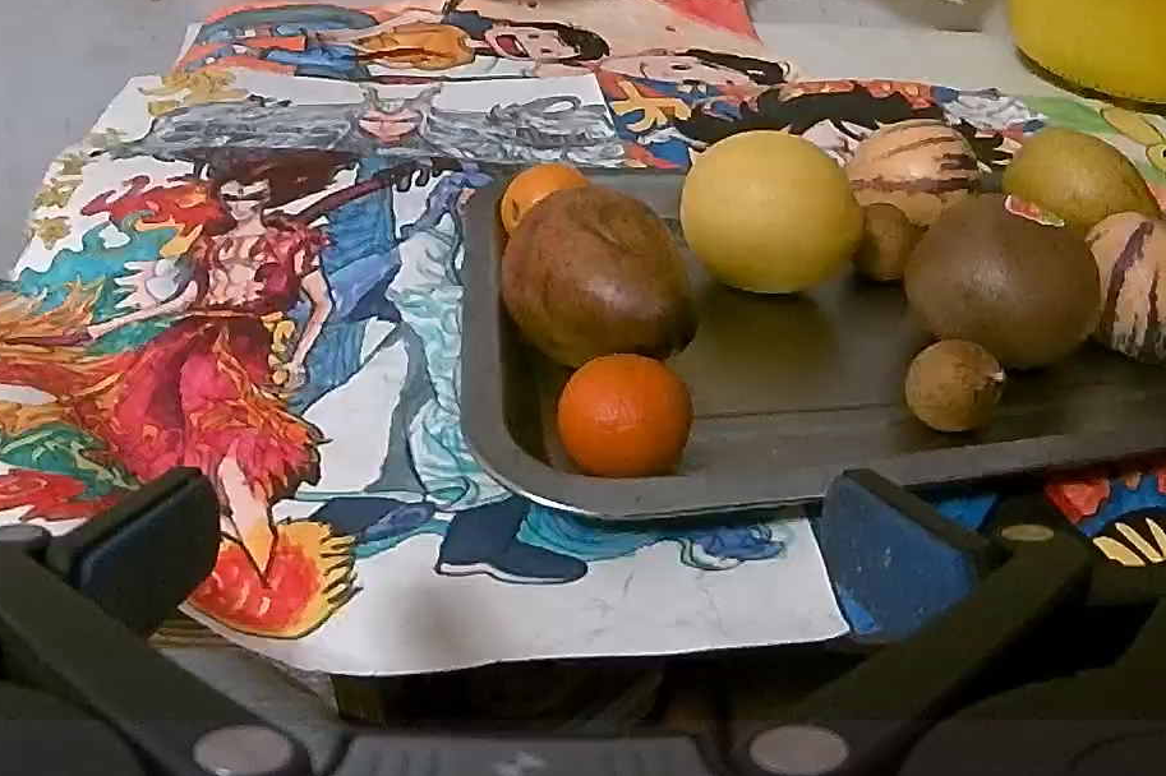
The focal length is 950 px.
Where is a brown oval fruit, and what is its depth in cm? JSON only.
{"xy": [593, 280], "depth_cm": 25.2}
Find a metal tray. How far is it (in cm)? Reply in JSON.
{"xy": [792, 378], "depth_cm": 27.9}
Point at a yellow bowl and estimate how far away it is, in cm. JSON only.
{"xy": [1153, 38], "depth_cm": 49.5}
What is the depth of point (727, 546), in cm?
21.4
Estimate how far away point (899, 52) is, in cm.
61.6
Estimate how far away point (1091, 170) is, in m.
0.316
